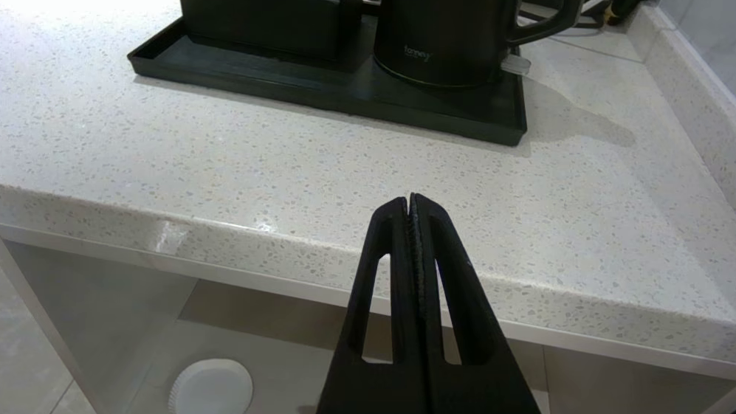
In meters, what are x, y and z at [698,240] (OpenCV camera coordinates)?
(0.243, 0.024, 0.340)

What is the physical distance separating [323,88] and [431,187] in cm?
15.6

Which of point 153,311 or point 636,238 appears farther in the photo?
point 153,311

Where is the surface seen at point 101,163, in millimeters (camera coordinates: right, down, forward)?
(-183, -30, 327)

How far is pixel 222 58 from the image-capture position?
18.16 inches

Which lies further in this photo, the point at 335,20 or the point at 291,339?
the point at 291,339

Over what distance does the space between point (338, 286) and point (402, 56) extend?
24.8 cm

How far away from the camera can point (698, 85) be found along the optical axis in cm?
45.5

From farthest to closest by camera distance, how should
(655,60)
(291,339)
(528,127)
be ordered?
1. (291,339)
2. (655,60)
3. (528,127)

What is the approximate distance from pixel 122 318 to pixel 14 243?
21.5 centimetres

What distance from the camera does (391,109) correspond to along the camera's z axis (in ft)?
1.326

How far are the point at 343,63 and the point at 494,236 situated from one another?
10.13 inches

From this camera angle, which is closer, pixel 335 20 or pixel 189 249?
pixel 189 249

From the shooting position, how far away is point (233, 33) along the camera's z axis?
48.2 centimetres

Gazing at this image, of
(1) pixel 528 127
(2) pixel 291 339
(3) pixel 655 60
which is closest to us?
(1) pixel 528 127

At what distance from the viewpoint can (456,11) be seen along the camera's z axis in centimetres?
41.8

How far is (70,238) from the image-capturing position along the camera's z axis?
12.64 inches

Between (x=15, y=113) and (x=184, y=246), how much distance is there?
0.616 feet

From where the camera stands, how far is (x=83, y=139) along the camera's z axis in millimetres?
346

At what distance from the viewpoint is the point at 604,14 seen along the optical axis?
2.090 ft

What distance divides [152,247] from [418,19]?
295mm

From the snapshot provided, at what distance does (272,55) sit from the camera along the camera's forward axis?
0.481 m

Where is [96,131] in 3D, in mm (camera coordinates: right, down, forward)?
(-201, -56, 354)
